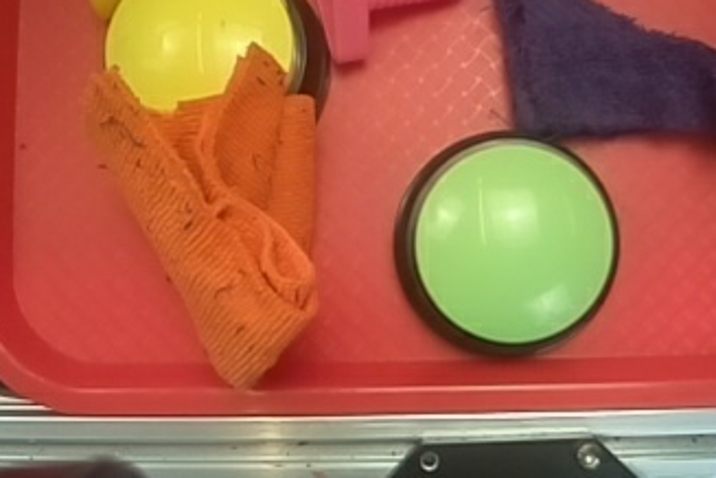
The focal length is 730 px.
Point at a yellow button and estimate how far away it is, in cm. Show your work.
Pixel: (200, 27)
Endpoints: (106, 49), (288, 9)
Apparent size = √((288 − 106)² + (49 − 9)²) = 186 px
Real size ≈ 6.8 cm
Distance from the camera = focal length × real size / apparent size = 730 × 6.8 / 186 = 26.7 cm
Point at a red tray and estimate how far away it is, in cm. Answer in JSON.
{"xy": [701, 325], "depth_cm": 28.8}
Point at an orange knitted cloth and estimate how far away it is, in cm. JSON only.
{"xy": [222, 202], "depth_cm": 21.4}
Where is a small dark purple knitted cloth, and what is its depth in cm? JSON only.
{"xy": [603, 62], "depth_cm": 27.6}
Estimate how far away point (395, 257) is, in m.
0.28
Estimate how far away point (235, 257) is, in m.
0.22
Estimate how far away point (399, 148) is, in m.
0.29
